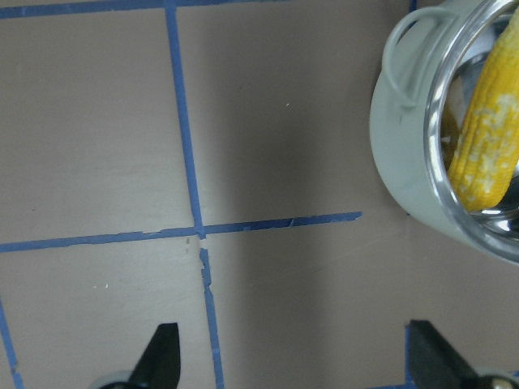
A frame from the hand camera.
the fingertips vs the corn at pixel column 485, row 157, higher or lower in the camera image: lower
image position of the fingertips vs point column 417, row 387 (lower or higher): higher
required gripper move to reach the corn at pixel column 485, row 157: right 0.175 m, up 0.072 m, forward 0.168 m
